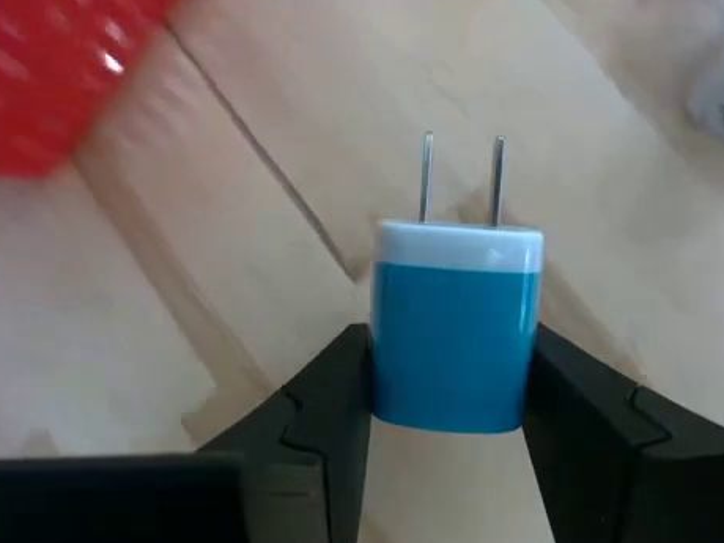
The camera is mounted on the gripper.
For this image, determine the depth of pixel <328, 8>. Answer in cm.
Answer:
It's roughly 15.0 cm from the lens.
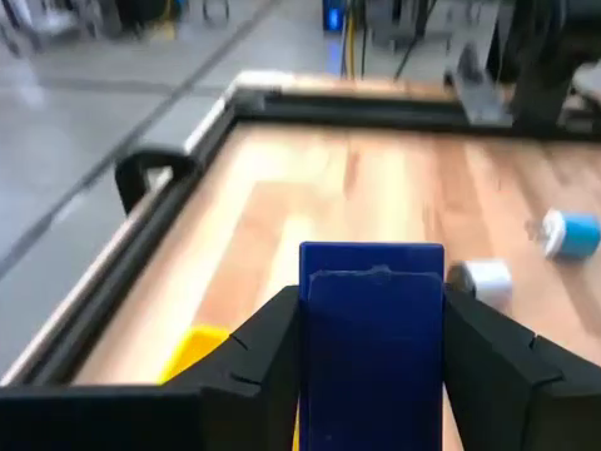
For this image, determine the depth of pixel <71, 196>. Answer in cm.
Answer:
It's roughly 192.3 cm from the lens.
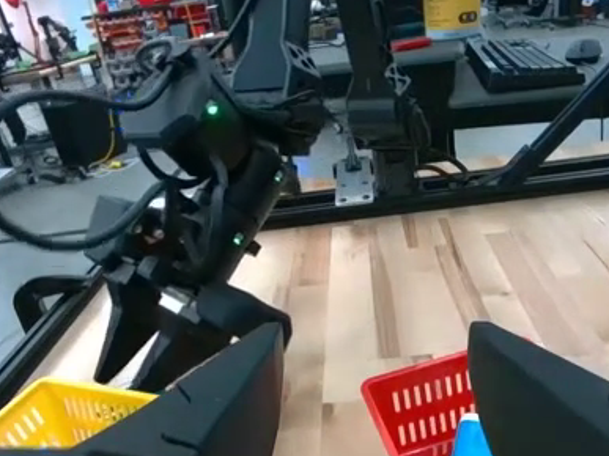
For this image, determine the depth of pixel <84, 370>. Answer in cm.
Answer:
It's roughly 46.0 cm from the lens.
